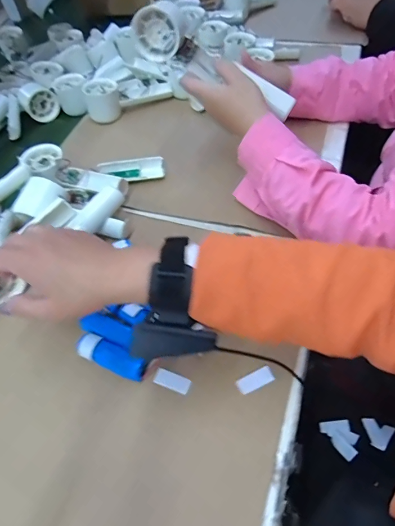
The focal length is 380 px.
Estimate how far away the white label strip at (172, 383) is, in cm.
38.3
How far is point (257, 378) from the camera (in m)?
0.379
